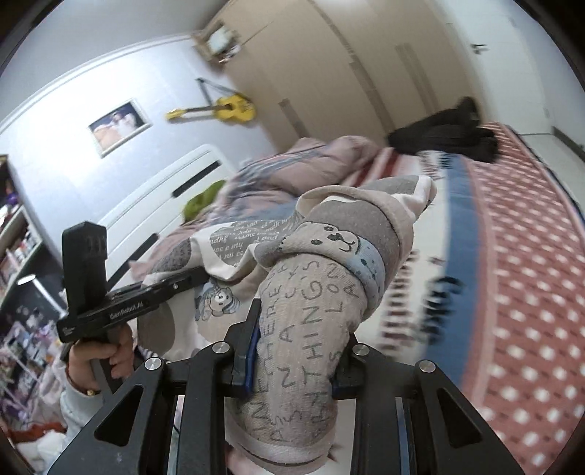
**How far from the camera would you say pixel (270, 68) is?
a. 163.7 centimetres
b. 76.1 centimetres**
a.

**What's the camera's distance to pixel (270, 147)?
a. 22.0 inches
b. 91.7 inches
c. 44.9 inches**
b.

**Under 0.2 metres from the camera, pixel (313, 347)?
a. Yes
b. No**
a.

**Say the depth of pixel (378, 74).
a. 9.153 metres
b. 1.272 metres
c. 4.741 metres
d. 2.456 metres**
b.

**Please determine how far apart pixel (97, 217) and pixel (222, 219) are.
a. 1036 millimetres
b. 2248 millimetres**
a.

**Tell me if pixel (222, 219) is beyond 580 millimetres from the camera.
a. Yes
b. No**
a.

